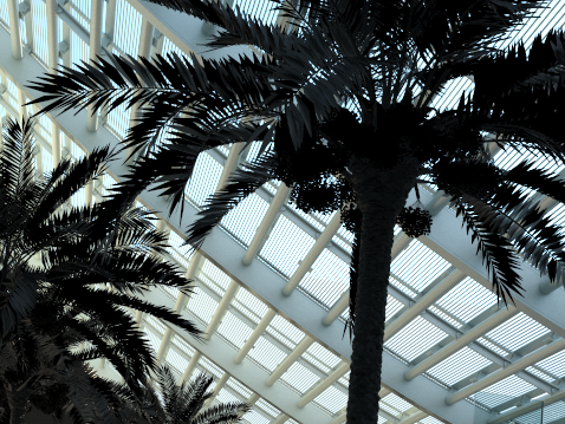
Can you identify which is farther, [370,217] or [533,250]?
[533,250]

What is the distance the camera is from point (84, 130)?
66.4 ft

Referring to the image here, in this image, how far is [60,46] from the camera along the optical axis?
19.1 metres

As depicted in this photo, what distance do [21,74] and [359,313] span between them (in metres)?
14.2

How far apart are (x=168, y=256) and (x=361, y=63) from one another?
16.6 m

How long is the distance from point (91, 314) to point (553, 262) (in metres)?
5.90

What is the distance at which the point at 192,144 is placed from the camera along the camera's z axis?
22.3 feet

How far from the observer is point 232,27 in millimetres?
8047

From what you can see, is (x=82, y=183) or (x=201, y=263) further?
(x=201, y=263)

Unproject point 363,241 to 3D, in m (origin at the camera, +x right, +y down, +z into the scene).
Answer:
(0.62, 0.23, 7.91)

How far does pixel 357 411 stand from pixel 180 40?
26.9 ft

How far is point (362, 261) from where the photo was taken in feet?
25.8

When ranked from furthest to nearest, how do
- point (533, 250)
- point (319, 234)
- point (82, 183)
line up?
1. point (319, 234)
2. point (82, 183)
3. point (533, 250)

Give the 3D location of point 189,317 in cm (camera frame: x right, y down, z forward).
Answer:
(-230, 261, 2562)

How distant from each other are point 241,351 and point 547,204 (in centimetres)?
1311

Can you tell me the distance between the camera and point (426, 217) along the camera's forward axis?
8.57 metres

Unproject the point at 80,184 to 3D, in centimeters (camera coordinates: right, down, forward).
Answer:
(-264, -32, 1392)

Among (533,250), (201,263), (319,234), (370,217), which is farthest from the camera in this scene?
(201,263)

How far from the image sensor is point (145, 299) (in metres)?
25.6

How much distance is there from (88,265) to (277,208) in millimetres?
5461

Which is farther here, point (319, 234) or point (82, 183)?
point (319, 234)

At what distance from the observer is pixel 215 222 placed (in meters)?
9.92

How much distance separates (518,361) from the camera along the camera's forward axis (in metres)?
16.6
